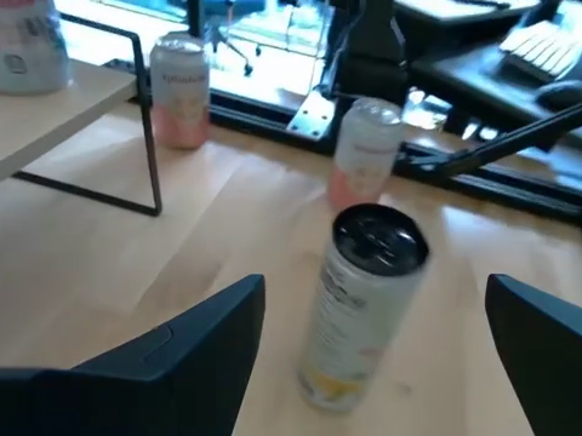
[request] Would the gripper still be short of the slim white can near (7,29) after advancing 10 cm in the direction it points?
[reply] Yes
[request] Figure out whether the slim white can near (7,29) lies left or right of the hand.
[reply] Left
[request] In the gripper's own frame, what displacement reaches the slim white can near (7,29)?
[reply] Left: 20.3 cm / up: 8.4 cm / forward: 15.6 cm
